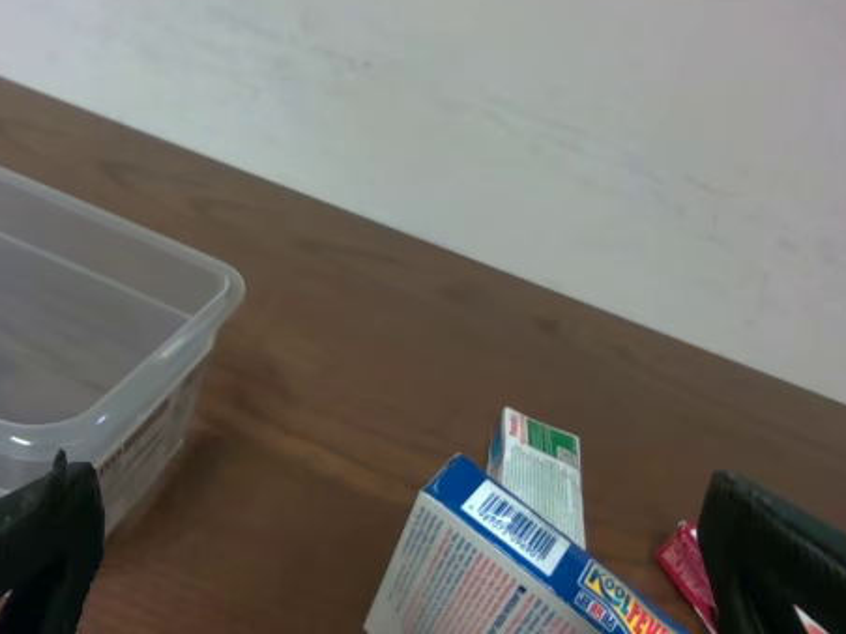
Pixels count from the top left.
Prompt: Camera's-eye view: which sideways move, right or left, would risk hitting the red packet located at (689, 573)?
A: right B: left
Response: A

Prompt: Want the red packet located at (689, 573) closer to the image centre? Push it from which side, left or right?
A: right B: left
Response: A

